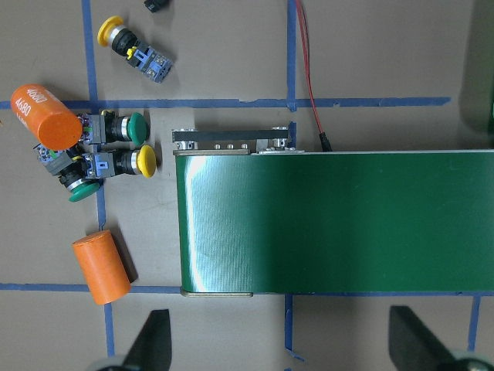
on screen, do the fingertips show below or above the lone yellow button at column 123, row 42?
Below.

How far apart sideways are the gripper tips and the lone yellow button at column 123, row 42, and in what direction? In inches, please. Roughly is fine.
Left: 6 in.

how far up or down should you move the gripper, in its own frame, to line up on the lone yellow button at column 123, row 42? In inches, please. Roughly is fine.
Up: 7 in.

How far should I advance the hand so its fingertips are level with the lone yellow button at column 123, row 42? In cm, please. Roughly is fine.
26 cm.

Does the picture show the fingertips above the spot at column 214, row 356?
Yes.

